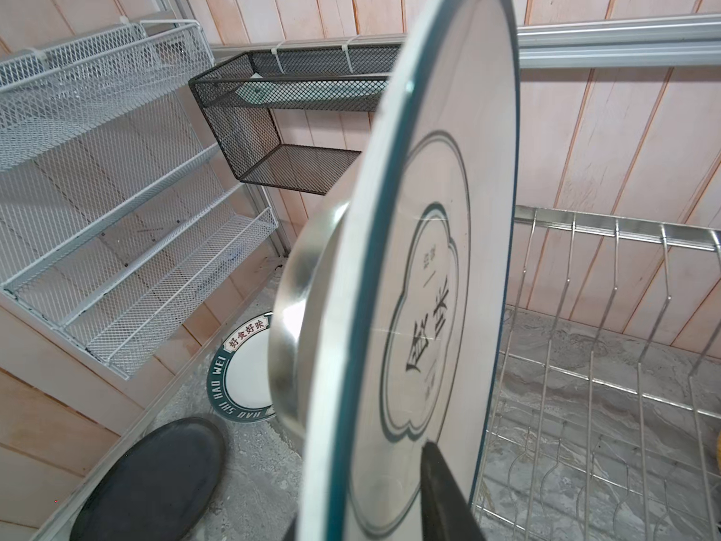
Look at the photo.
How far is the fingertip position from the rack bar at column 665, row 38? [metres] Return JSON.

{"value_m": 0.393}

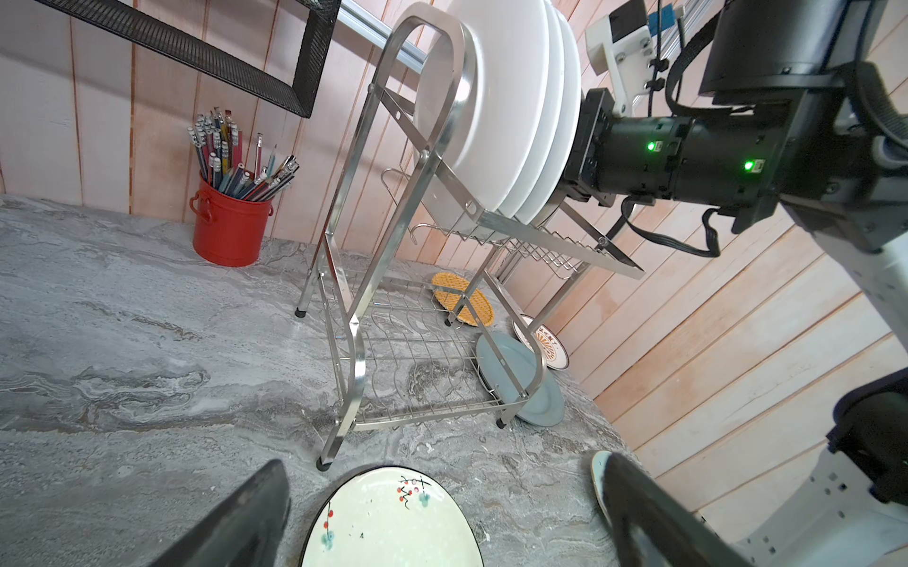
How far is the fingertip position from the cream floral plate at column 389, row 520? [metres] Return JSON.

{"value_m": 0.325}

